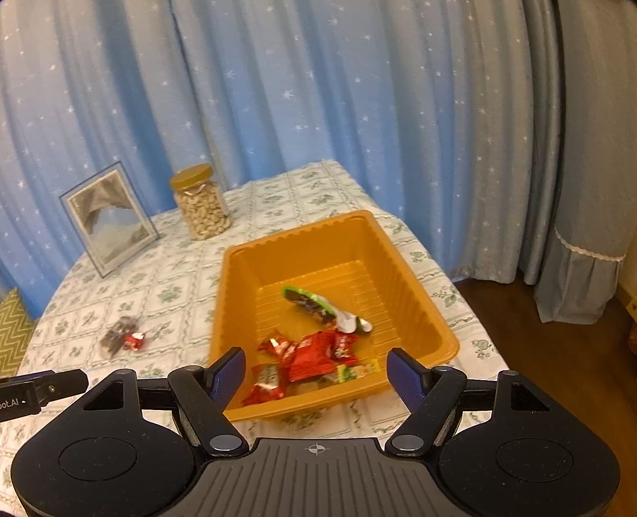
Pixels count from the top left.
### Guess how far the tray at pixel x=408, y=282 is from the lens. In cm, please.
29.6 cm

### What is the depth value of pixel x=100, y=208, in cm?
57.3 cm

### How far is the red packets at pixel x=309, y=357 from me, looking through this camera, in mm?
296 mm

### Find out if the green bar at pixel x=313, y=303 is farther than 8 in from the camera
yes

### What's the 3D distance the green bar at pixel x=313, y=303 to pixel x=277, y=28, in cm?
74.1 cm

